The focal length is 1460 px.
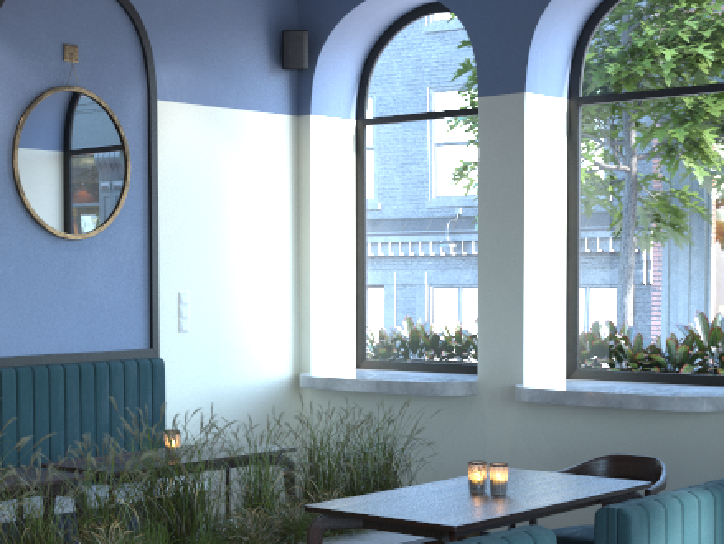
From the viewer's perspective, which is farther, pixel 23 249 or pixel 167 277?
pixel 167 277

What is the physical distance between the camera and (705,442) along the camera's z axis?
792cm

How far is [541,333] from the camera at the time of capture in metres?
8.76

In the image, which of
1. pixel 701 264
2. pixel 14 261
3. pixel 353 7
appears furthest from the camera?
pixel 353 7

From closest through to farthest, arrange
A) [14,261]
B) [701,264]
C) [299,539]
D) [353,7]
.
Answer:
[299,539]
[14,261]
[701,264]
[353,7]

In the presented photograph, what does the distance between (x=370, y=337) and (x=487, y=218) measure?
5.07ft

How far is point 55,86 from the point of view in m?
8.05

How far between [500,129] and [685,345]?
1.63 m

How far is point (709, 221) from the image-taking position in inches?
333

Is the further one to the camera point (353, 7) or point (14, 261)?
point (353, 7)

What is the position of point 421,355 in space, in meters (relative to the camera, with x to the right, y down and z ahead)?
(0.39, 0.55, 9.66)

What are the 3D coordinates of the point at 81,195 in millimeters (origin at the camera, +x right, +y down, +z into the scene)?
(-1579, -434, 8174)

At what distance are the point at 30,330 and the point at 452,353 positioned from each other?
9.52 ft

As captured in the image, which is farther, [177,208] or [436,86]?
[436,86]

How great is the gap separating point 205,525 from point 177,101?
11.6 feet

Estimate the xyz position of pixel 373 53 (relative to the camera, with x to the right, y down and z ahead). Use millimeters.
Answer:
(68, -1452, 9894)

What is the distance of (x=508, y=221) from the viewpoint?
28.5 feet

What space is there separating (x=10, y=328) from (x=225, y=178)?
192 centimetres

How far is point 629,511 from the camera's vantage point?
4.31m

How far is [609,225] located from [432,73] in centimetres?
162

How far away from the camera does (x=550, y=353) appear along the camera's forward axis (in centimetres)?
883

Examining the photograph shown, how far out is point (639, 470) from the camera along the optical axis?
6.86 metres

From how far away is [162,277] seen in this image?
8.68 meters
